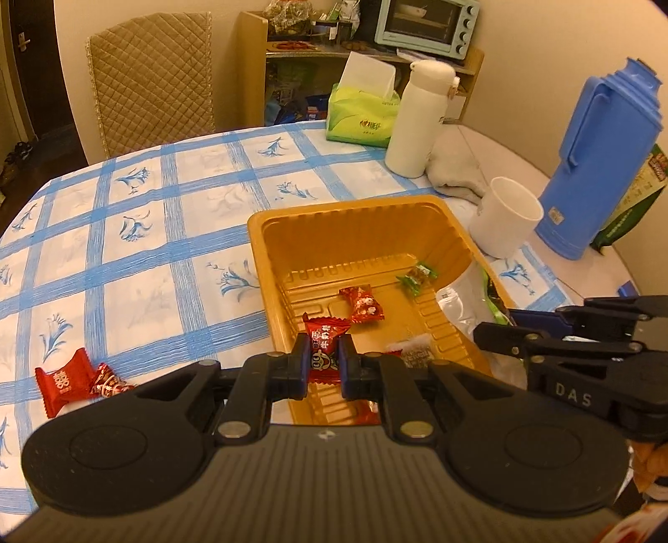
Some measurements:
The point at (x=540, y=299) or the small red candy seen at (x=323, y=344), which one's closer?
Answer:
the small red candy seen at (x=323, y=344)
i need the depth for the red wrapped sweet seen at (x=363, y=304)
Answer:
28.9 centimeters
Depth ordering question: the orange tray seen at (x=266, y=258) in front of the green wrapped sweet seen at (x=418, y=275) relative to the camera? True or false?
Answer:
true
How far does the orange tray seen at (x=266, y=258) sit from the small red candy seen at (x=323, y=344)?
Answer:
12.1 centimeters
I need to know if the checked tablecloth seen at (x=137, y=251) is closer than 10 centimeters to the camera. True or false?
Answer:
false
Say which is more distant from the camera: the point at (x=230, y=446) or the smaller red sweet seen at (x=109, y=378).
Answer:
the smaller red sweet seen at (x=109, y=378)
